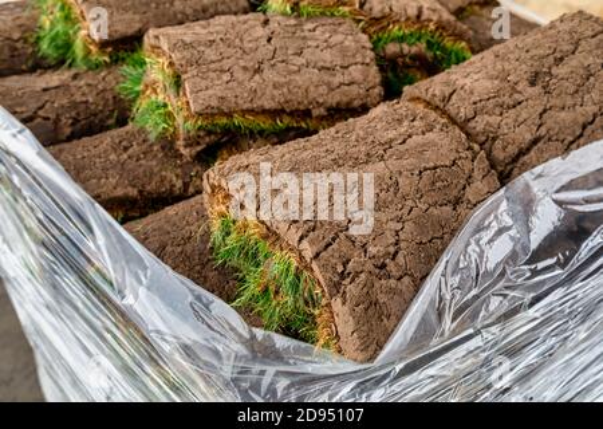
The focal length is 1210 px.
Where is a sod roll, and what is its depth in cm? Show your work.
Pixel: (401, 221)
Endpoints: (259, 313), (454, 128)
Size in the image = √((454 − 259)² + (313 − 128)²) = 269 px
True size ≈ 37.0 cm
Distance from the camera = focal length × true size ÷ size in the image = 1210 × 37.0 ÷ 269 = 166.4 cm
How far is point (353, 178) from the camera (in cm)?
167.5
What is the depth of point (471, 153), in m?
1.747
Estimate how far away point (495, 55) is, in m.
1.875
